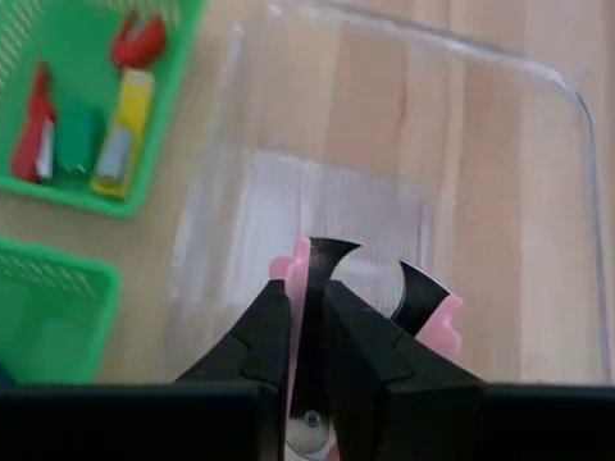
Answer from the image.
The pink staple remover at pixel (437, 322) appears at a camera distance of 11.1 cm.
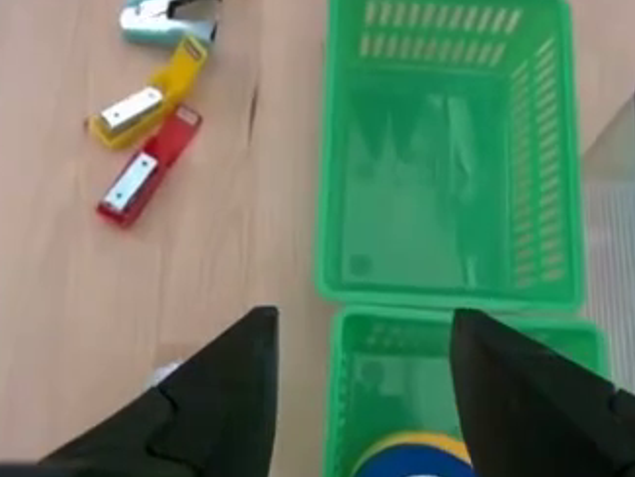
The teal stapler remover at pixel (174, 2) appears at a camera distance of 33.7 cm.
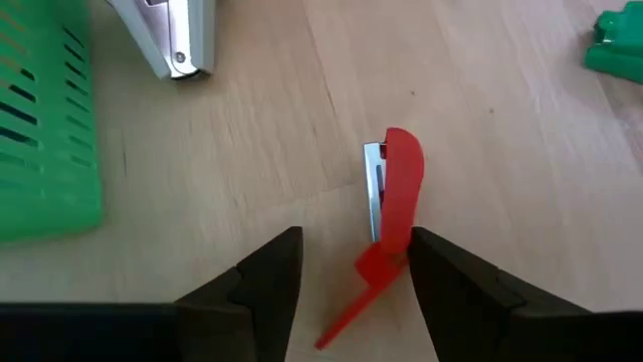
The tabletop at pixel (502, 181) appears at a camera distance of 11.5 cm.
